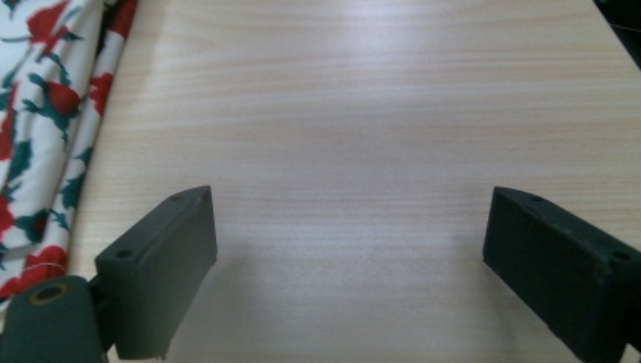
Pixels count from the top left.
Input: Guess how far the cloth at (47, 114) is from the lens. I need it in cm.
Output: 11.8 cm.
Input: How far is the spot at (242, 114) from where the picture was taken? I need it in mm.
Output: 137 mm.
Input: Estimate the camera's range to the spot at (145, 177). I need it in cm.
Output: 12.2 cm.
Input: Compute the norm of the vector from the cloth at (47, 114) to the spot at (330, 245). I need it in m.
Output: 0.112 m.
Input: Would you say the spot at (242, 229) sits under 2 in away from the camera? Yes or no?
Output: No.
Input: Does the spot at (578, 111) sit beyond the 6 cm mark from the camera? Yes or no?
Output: Yes.
